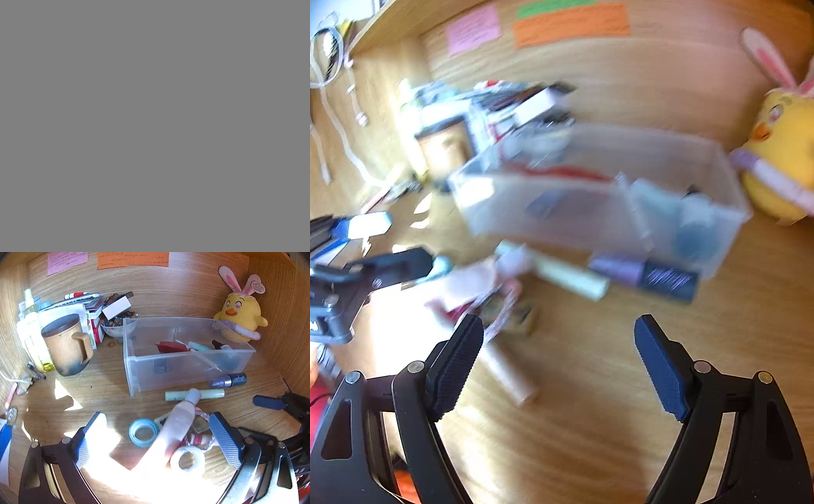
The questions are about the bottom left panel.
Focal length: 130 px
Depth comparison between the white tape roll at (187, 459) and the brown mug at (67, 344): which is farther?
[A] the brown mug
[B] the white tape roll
[A]
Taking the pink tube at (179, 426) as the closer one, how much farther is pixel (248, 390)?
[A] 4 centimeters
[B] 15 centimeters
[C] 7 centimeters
[C]
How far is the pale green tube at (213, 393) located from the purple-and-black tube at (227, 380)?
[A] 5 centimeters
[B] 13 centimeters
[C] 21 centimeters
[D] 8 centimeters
[A]
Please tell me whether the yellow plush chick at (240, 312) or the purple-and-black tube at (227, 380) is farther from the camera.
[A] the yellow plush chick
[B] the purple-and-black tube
[A]
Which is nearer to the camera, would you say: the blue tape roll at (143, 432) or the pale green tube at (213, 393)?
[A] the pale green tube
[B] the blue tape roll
[B]
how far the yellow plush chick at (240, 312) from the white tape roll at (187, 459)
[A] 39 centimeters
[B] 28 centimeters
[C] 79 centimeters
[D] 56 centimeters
[A]
